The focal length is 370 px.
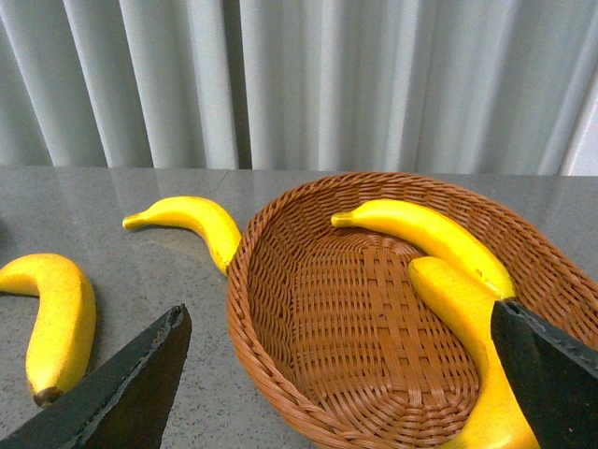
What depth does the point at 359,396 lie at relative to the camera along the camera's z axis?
0.249m

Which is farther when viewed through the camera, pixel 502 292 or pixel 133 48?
pixel 133 48

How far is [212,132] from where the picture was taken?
25.06 inches

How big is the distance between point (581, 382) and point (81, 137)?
2.488ft

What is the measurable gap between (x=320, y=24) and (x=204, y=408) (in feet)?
1.735

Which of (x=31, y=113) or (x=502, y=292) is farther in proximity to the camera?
(x=31, y=113)

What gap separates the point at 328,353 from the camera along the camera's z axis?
0.918 ft

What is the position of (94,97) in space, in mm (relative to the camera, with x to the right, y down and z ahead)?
(-332, -213, 598)

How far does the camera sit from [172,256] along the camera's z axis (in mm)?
411

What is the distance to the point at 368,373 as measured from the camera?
10.42 inches

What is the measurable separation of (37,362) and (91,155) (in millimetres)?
528

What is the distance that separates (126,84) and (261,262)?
47.7 centimetres

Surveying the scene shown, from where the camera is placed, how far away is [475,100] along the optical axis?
0.593 metres

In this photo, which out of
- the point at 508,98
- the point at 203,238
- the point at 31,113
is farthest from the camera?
the point at 31,113

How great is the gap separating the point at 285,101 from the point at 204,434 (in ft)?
1.701

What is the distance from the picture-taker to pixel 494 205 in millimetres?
369

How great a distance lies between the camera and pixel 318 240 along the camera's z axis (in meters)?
0.410

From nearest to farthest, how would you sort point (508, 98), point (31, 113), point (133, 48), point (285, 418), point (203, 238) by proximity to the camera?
point (285, 418)
point (203, 238)
point (133, 48)
point (508, 98)
point (31, 113)

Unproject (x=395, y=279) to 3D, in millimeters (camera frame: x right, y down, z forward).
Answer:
(93, 48, 358)

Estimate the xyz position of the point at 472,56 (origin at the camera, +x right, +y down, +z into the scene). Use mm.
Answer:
(265, -264, 566)

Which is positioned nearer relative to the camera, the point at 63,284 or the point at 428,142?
the point at 63,284

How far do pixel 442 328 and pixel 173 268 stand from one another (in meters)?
0.267

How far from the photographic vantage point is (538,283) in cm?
29.8
